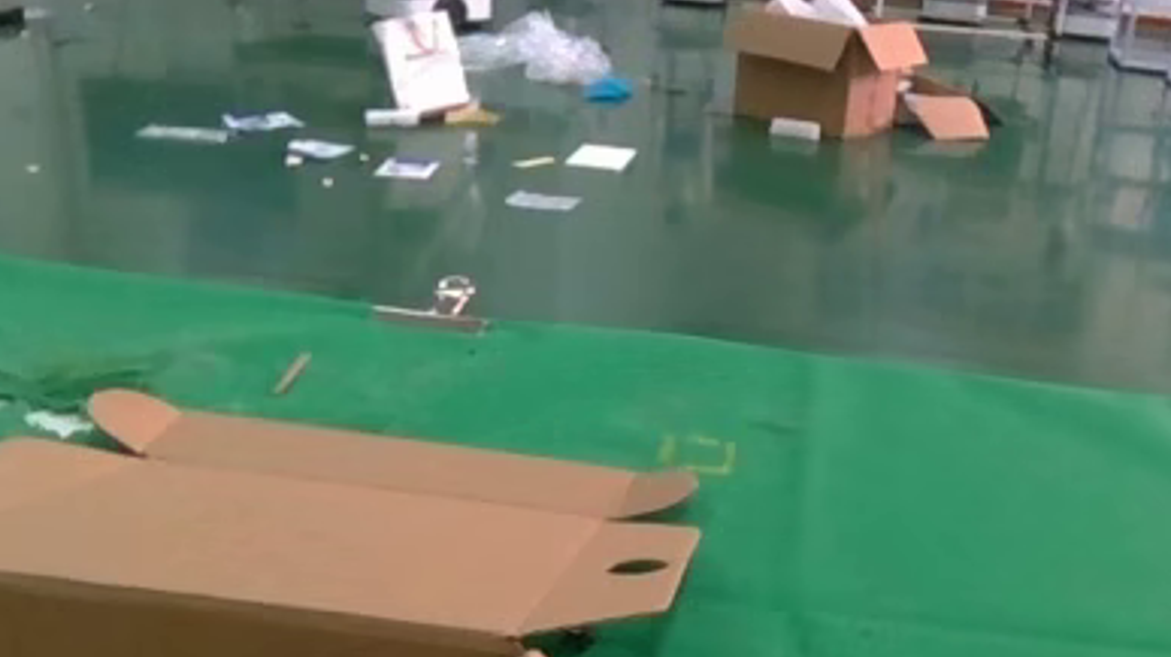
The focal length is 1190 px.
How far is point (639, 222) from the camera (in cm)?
329.4
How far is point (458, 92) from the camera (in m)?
4.063
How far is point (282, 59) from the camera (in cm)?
449.5
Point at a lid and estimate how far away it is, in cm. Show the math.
Pixel: (186, 437)
Edge pixels: (92, 418), (679, 502)
Size in the image = sqrt((679 - 92)**2 + (502 - 418)**2) = 593 px
Actual size ~ 28.9 cm
Distance from the camera = focal length * actual size / size in the image = 1190 * 28.9 / 593 = 58.0 cm
